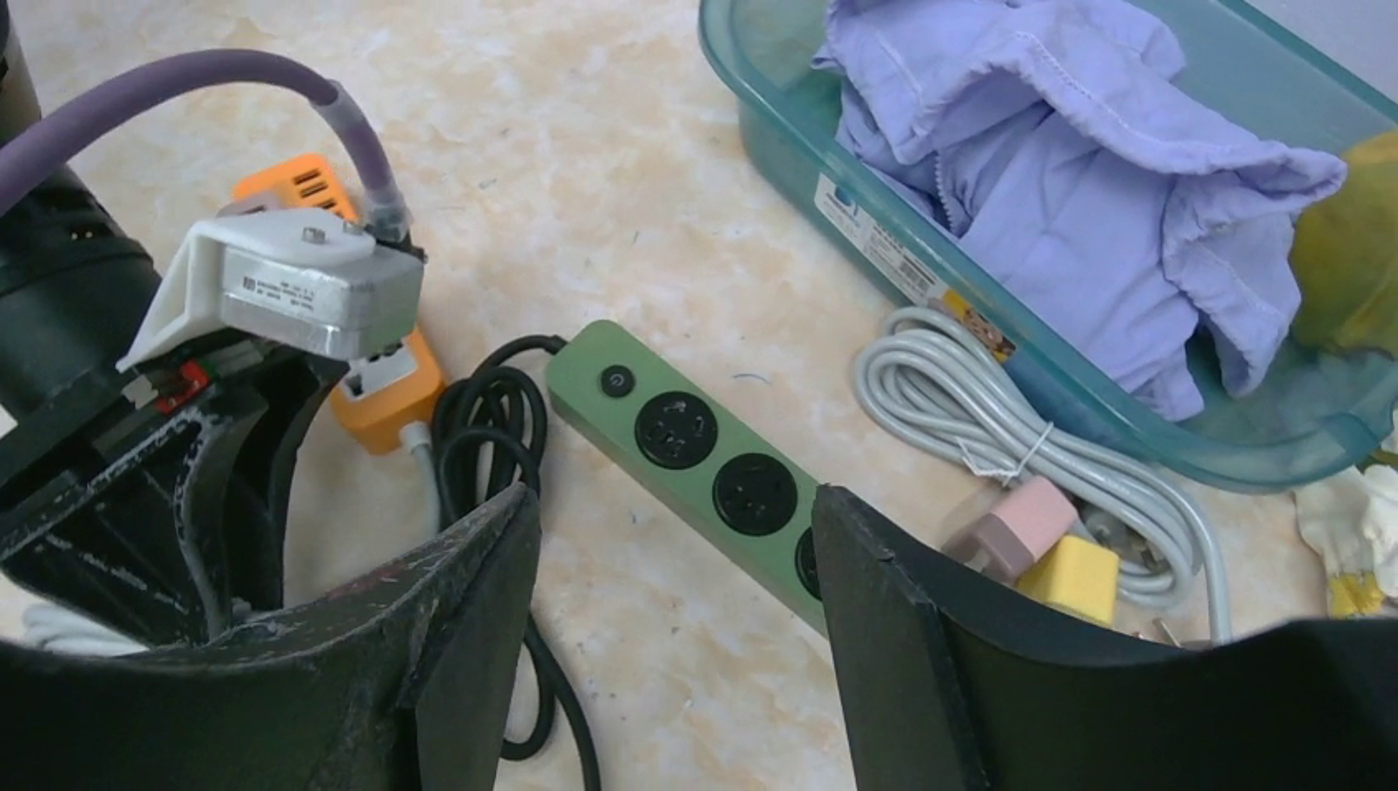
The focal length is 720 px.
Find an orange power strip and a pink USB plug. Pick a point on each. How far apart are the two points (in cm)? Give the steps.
Orange power strip: at (391, 388), depth ≈ 31.6 cm
Pink USB plug: at (1011, 536), depth ≈ 29.5 cm
Gap in the image plane ≈ 27.4 cm
Depth gap = 31.6 − 29.5 = 2.1 cm
Straight-line distance = √(gap in the image plane² + depth gap²) = √(27.4² + 2.1²) = 27.5 cm
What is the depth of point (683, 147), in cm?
41.7
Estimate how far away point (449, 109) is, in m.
0.419
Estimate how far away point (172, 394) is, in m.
0.200
